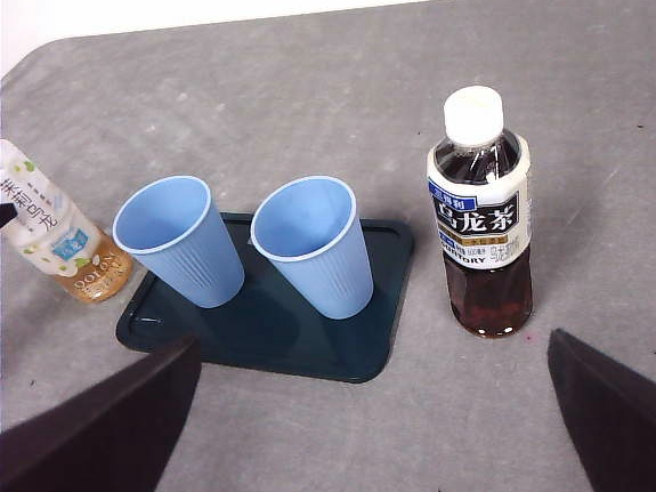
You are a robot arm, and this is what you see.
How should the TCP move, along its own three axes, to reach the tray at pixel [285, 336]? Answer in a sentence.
In the end effector's own frame, reaching the tray at pixel [285, 336] takes a move of 7.6 centimeters left, 17.7 centimeters down and 27.2 centimeters forward.
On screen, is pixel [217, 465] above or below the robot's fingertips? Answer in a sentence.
In the camera image, pixel [217, 465] is below the robot's fingertips.
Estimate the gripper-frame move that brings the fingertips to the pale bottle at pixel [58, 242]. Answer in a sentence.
In the gripper frame, the offset from the fingertips to the pale bottle at pixel [58, 242] is 27.3 centimeters left, 10.5 centimeters down and 30.8 centimeters forward.
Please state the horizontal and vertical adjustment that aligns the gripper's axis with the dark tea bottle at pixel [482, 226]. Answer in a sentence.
The sideways and vertical offset from the gripper's axis to the dark tea bottle at pixel [482, 226] is 6.1 centimeters right and 3.6 centimeters down.
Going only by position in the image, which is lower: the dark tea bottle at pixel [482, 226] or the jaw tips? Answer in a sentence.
In the image, the jaw tips appear lower than the dark tea bottle at pixel [482, 226].
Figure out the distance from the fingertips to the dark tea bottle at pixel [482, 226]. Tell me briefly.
About 18.5 centimeters from the dark tea bottle at pixel [482, 226].
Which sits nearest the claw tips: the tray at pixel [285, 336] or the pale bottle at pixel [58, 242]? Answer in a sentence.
The closer one is the tray.
